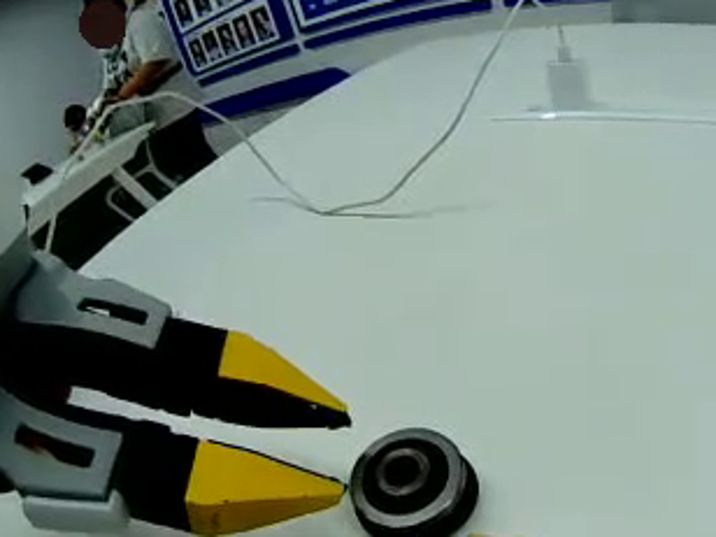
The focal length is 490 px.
Input: So which is further, pixel [189, 482] or pixel [473, 398]?
Output: pixel [473, 398]
Input: So which is further, pixel [487, 189] or pixel [533, 298]?
Output: pixel [487, 189]
Input: So which is further, pixel [247, 261] or pixel [287, 26]?
Output: pixel [287, 26]
Input: Say the depth of pixel [377, 96]. (Unit: millimeters)
Output: 715 mm
Input: How long would a straight line from pixel [377, 96] to pixel [287, 26] be? (Unit: millimeters)
Output: 2300 mm
